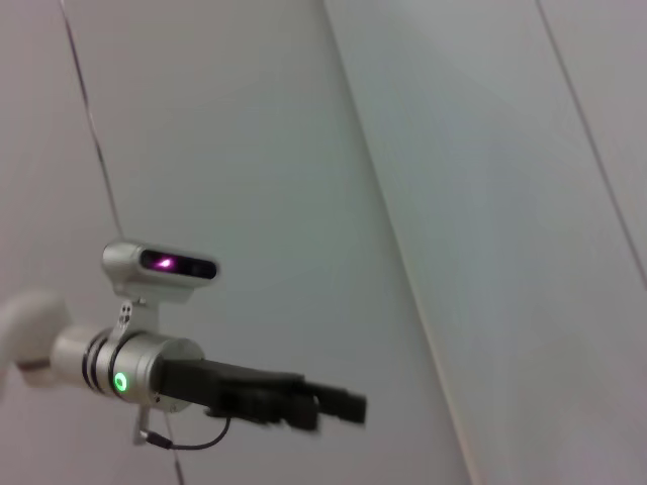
Checking the spot at pixel (143, 73) against the spot at pixel (548, 210), the farther from the camera turns out to be the spot at pixel (143, 73).
Going straight from the spot at pixel (143, 73) to the spot at pixel (227, 52) covers 133 mm.
As for the spot at pixel (472, 132) and the spot at pixel (227, 52), the farther away is the spot at pixel (227, 52).
The depth at the spot at pixel (478, 356) is 863 mm.
From the lens, the spot at pixel (299, 174) is about 945 mm away.
